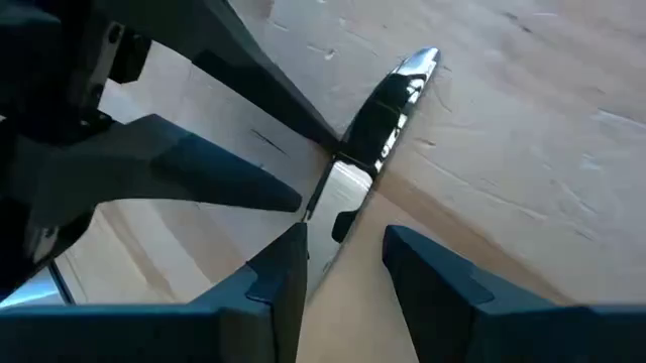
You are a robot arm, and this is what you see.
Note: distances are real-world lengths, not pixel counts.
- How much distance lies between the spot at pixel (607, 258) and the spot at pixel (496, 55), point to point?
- 5.8cm
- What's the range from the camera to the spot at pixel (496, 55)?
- 8.9cm
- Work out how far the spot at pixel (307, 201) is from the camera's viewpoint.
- 12.7cm
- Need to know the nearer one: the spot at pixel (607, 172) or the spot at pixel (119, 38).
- The spot at pixel (607, 172)
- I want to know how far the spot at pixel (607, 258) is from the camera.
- 7.8cm
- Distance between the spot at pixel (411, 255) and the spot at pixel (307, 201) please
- 5.3cm
